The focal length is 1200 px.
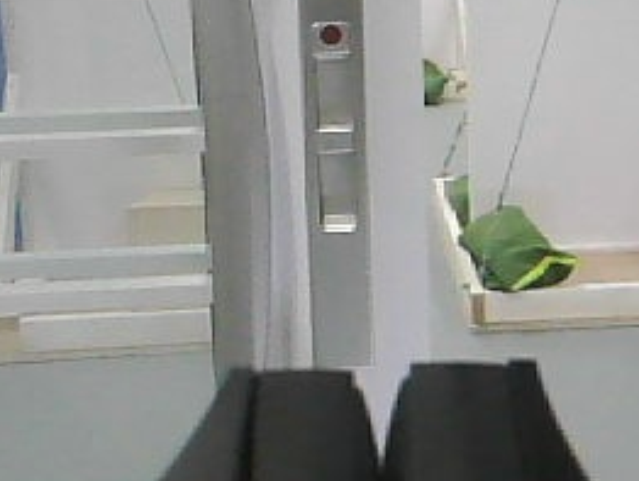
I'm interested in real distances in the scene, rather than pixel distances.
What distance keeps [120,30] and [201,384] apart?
158 mm

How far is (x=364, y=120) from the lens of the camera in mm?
505

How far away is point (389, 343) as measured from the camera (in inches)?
20.88

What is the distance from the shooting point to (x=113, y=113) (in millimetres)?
534

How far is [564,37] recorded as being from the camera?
2.769 meters

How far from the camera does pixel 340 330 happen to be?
0.528 meters

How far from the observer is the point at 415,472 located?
0.100 m

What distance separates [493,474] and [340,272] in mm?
423

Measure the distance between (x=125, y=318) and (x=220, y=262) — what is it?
0.233ft

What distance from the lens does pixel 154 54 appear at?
1.717 feet

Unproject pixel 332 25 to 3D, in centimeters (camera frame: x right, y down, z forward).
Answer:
(0.6, -8.8, 49.2)

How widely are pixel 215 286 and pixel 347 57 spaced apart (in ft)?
0.356

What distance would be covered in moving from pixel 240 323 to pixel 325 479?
0.380m

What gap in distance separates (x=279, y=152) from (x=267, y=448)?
15.88 inches

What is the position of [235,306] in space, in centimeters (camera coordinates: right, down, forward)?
(-3.3, 2.6, 47.8)

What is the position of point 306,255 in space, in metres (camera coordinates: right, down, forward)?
(-0.005, 0.006, 0.520)

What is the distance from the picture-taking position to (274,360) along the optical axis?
1.755 ft

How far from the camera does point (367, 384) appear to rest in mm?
547
